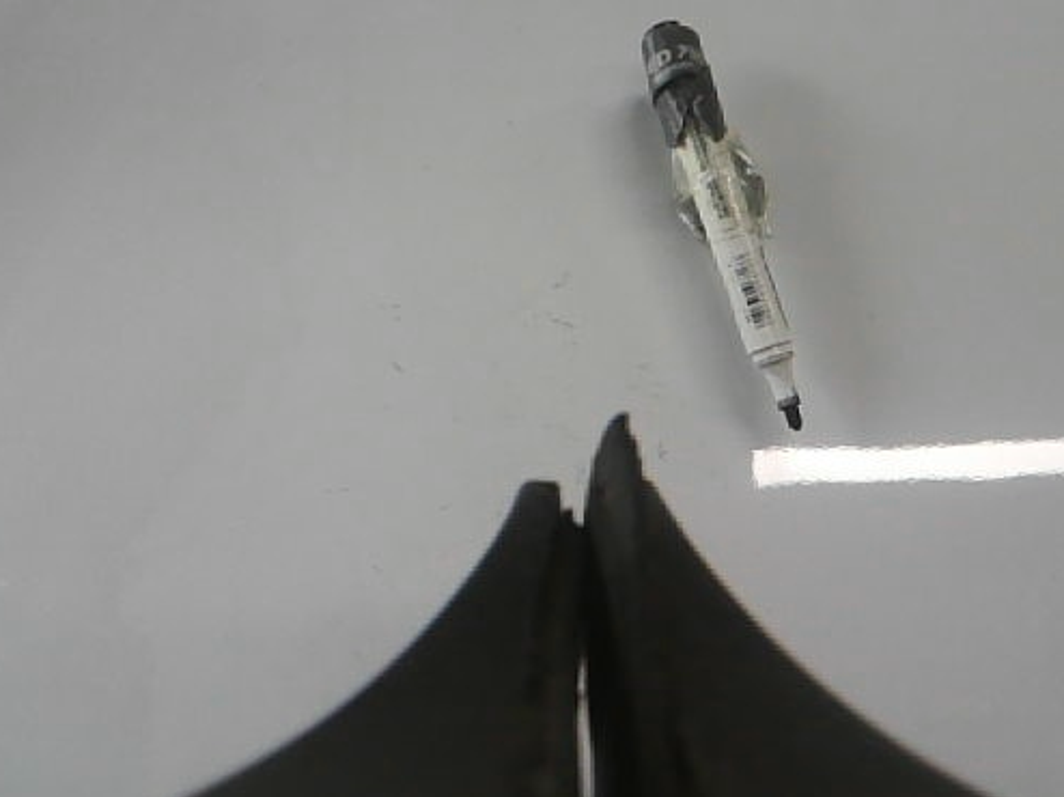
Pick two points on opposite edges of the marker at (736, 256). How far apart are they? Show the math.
Real size ≈ 12.6 cm
Endpoints: (677, 22), (773, 402)
Size in the image = √((773 − 677)² + (402 − 22)²) = 392 px
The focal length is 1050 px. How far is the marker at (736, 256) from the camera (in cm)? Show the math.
Distance from the camera = focal length × real size ÷ size in the image = 1050 × 12.6 ÷ 392 = 33.8 cm
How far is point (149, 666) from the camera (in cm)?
34.1
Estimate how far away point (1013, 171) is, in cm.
35.0
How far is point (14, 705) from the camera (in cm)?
34.2
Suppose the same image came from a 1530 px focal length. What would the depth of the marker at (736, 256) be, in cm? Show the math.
Distance from the camera = focal length × real size ÷ size in the image = 1530 × 12.6 ÷ 392 = 49.2 cm
